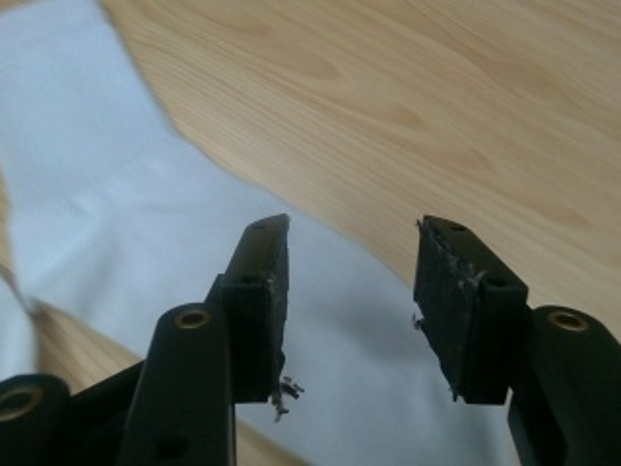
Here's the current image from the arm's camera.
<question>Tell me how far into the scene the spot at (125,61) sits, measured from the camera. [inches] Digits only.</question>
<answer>8.1</answer>
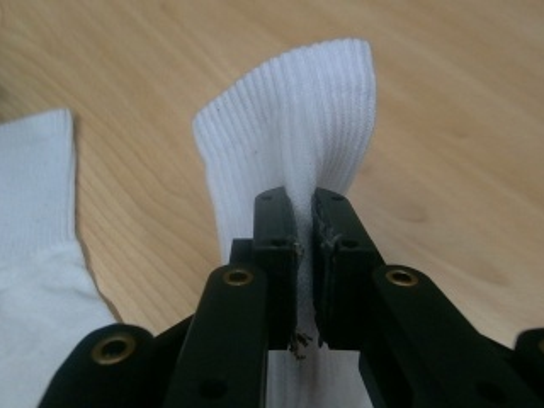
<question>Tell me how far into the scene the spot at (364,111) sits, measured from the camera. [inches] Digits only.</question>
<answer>4.2</answer>
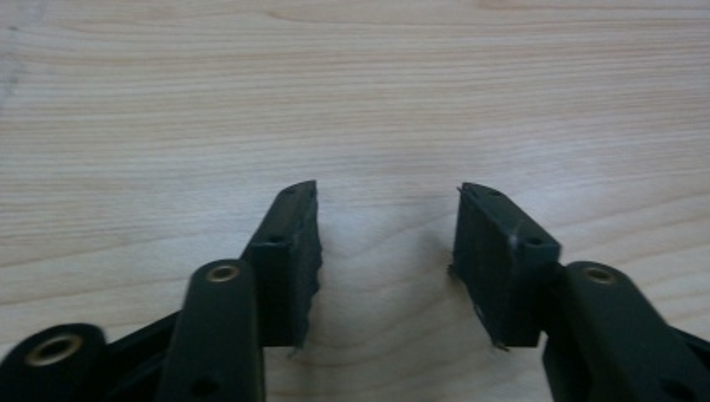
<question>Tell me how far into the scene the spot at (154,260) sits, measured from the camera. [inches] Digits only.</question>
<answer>4.2</answer>
